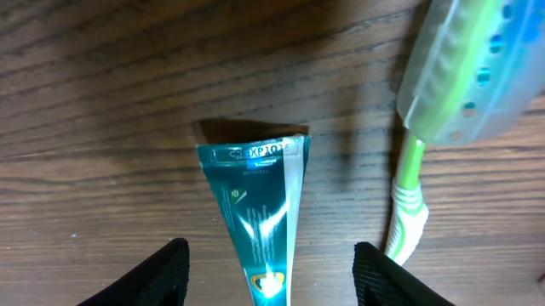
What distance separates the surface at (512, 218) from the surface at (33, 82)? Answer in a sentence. My estimate is 0.174 meters.
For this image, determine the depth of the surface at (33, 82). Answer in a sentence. The depth is 0.081 meters.
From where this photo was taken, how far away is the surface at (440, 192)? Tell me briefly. Looks like 0.101 meters.
